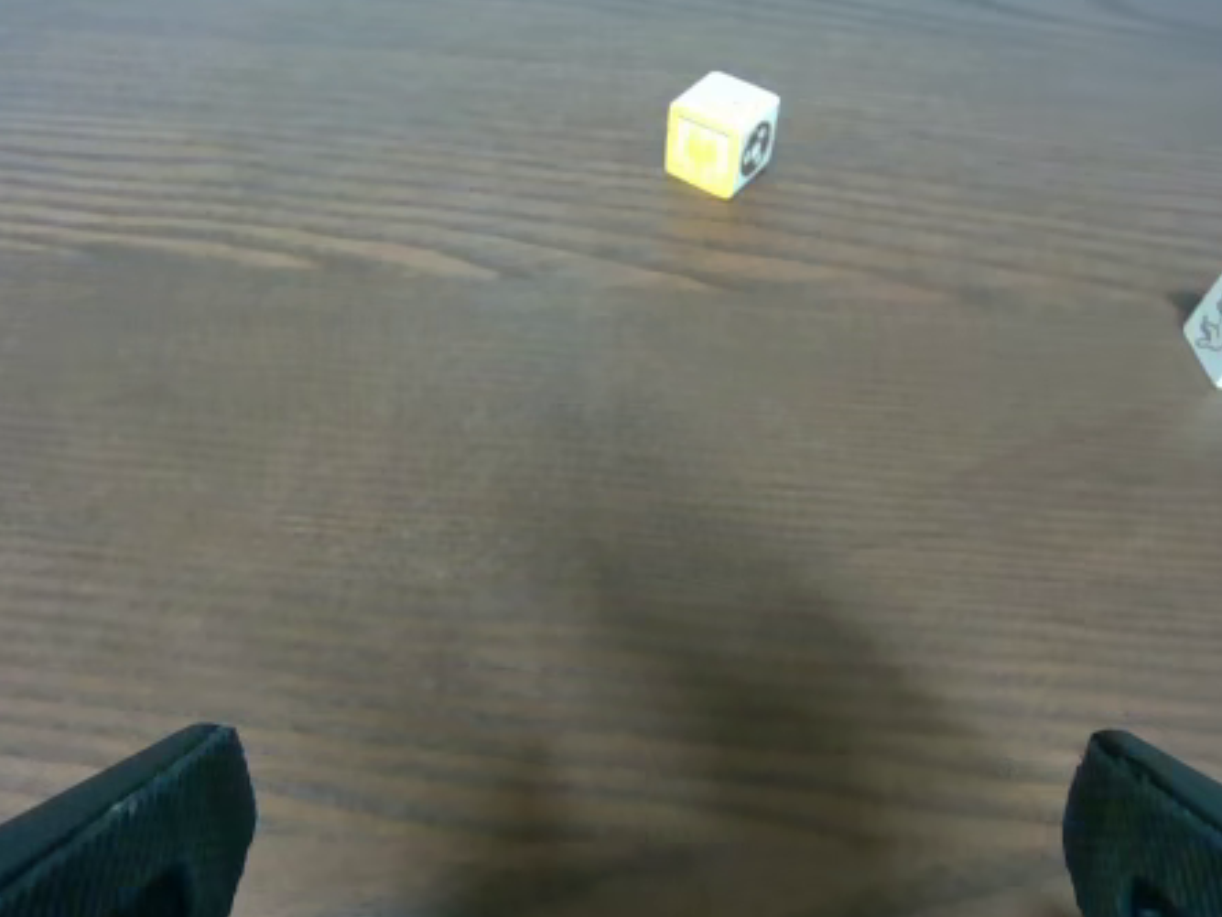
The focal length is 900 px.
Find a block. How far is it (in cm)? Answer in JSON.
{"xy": [729, 111], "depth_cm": 32.0}
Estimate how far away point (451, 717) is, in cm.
21.0
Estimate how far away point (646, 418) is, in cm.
27.0
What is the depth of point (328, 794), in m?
0.197
